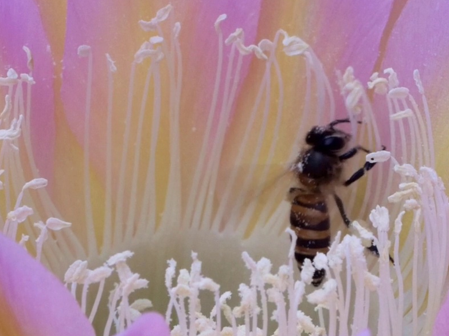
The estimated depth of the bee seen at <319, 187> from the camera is 3.8 inches.
